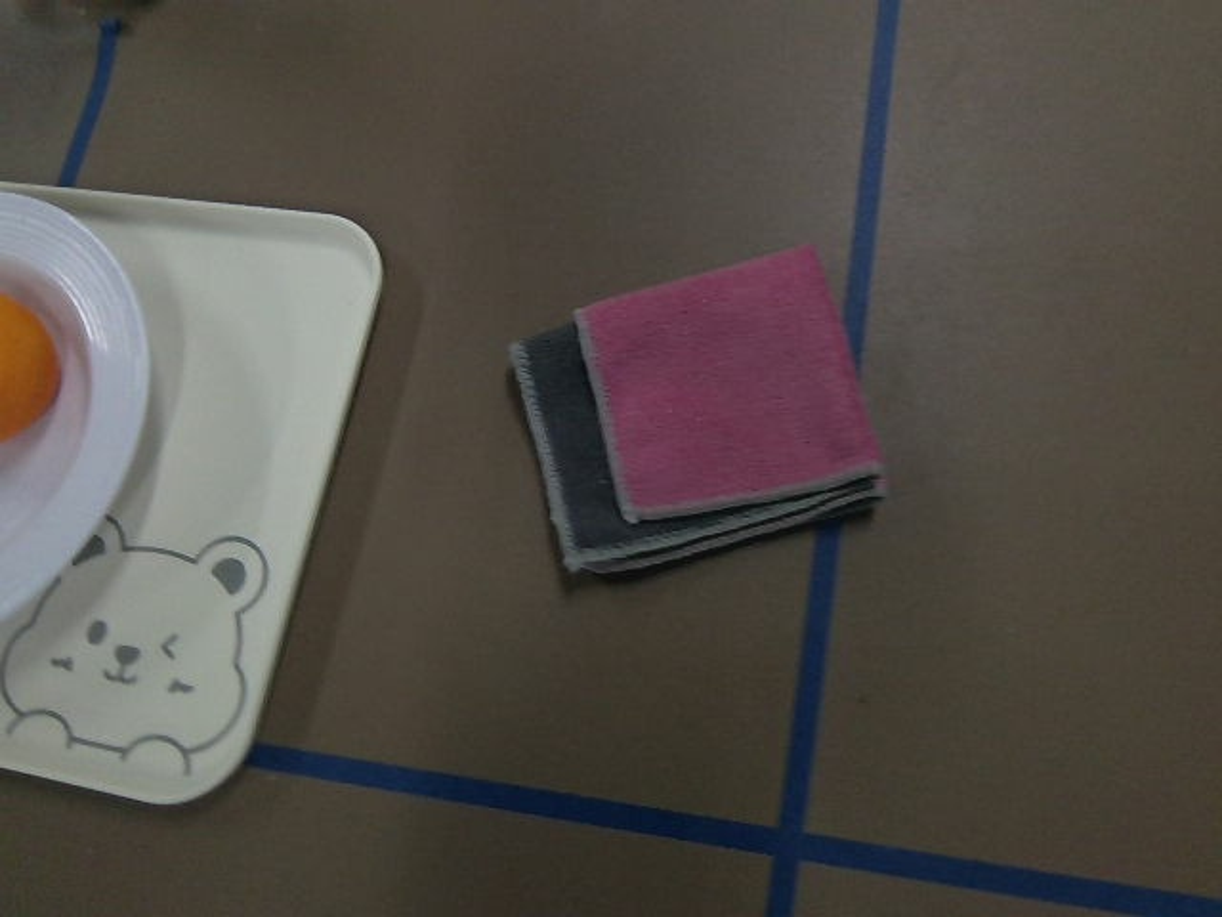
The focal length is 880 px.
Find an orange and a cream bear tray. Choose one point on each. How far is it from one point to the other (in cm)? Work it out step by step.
Orange: pixel (27, 348), depth ≈ 38.6 cm
Cream bear tray: pixel (138, 663), depth ≈ 38.0 cm
Offset across the image ≈ 14.7 cm
Depth offset = 38.6 - 38.0 = 0.6 cm
Straight-line distance = sqrt(offset across the image^2 + depth offset^2) = sqrt(14.7^2 + 0.6^2) = 14.7 cm
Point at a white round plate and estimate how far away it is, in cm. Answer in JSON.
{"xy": [65, 467], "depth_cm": 38.8}
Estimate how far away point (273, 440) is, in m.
0.397
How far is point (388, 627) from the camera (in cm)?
37.4
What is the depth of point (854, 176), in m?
0.403
